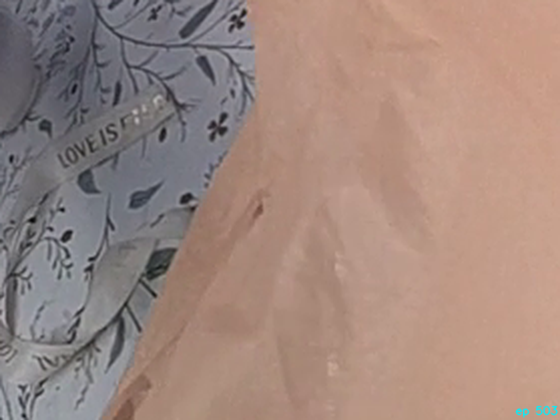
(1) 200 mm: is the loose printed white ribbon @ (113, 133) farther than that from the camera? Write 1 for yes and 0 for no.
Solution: 1
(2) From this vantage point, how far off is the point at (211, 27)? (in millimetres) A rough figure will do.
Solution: 350 mm from the camera.
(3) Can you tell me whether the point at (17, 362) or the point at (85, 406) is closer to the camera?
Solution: The point at (85, 406).
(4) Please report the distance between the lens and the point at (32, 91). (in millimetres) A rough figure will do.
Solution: The point at (32, 91) sits about 466 mm away.
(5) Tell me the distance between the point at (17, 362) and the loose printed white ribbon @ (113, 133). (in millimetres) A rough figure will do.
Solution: Around 139 mm.
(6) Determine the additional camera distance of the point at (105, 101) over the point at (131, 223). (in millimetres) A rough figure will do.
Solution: By about 66 mm.
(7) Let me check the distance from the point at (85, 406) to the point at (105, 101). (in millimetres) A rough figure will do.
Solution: Approximately 184 mm.
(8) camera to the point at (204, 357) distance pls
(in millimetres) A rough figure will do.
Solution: Depth: 240 mm.
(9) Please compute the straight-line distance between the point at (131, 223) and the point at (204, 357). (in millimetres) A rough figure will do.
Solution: I'd say 112 mm.
